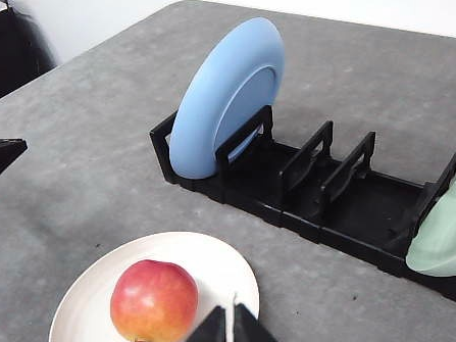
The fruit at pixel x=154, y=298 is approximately 8 cm in width.
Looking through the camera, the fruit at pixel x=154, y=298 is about 39 cm away.
